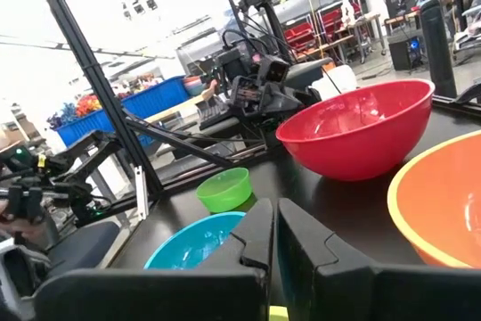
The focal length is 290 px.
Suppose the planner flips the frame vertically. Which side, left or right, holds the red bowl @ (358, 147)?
Right
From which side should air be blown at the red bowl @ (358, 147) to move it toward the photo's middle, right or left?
Right
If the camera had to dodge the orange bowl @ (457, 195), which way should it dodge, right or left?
Left
